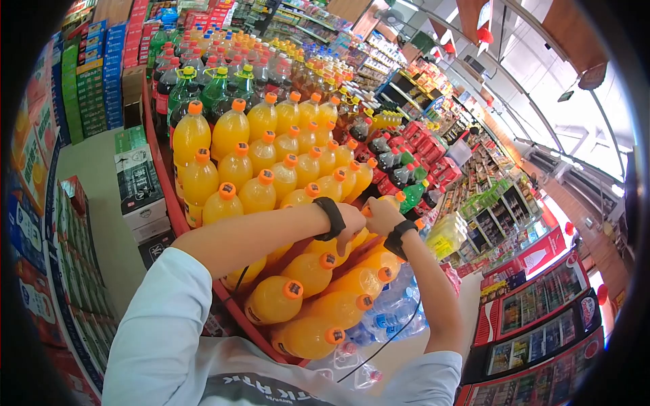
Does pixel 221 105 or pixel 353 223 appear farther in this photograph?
pixel 221 105

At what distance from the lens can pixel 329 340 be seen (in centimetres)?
26.0

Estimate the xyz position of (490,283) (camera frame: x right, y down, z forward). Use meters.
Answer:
(2.902, 1.469, 2.520)

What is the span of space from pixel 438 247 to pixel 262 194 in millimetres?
692

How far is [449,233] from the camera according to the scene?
69.2 cm

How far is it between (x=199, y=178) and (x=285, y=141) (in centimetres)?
26.0

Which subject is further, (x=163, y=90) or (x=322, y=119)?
(x=322, y=119)

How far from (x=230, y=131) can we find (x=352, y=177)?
36.0 centimetres

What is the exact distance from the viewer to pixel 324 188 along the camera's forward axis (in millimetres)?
544

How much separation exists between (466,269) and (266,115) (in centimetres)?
287.1

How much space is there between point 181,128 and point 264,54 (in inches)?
22.11

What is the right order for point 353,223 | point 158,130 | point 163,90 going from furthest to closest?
point 158,130
point 163,90
point 353,223

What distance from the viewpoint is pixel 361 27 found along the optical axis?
7.681 ft

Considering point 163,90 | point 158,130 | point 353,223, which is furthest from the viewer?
point 158,130

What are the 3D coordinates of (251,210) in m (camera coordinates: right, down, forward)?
(-0.151, 0.023, 0.415)

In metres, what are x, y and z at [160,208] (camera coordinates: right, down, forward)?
(-0.603, 0.034, 0.590)

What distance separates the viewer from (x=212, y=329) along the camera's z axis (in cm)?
56.6

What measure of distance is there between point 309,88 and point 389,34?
336.72 inches

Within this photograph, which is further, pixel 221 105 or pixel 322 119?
pixel 322 119

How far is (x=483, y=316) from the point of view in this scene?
6.667ft

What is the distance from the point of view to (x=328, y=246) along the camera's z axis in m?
0.446

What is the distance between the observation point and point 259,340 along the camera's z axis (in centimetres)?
38.9

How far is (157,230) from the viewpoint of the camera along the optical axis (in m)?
0.653
